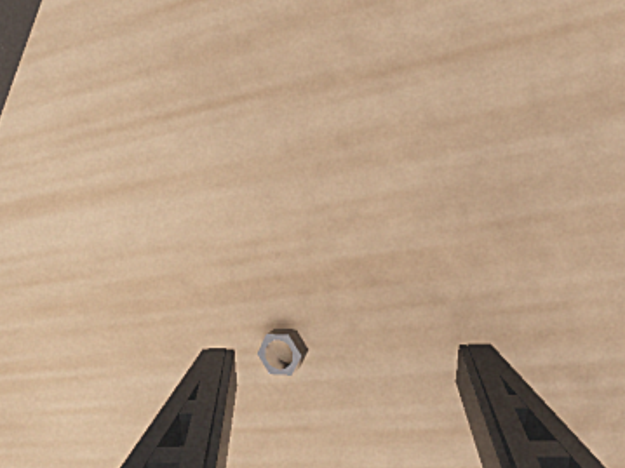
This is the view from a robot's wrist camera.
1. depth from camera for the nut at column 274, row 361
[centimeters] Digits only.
16.6
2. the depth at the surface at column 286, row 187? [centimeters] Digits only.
16.1
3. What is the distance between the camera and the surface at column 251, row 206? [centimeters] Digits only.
16.5
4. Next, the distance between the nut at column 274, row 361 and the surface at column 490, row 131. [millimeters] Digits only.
71
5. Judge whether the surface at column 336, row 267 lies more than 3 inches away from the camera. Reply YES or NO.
YES.
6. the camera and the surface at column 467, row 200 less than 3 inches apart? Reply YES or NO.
NO.
